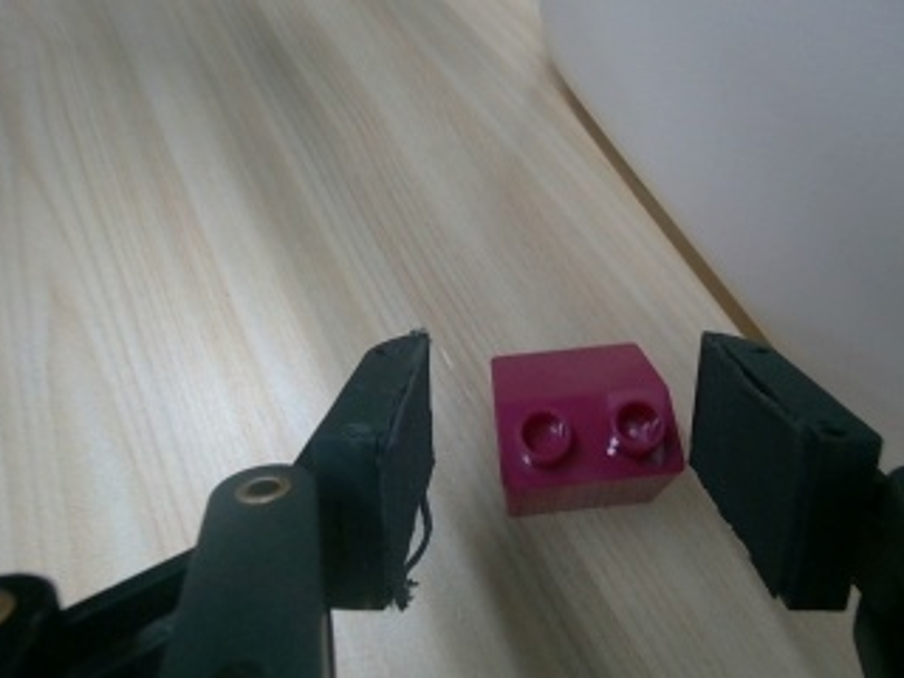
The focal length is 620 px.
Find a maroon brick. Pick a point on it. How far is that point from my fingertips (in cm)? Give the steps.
Where the fingertips would meet: at (558, 374), depth ≈ 11.2 cm
Maroon brick: at (589, 425), depth ≈ 9.1 cm
Forward = object depth − fingertip depth = 9.1 − 11.2 = -2.1 cm
Right of the fingertips ≈ 0.3 cm
Down from the fingertips ≈ 0.6 cm
Straight-line distance = √(forward² + right² + down²) = √((-2.1)² + 0.3² + 0.6²) = 2.2 cm
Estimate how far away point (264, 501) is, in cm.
6.4
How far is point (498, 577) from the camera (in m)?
0.125
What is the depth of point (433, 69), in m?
0.186
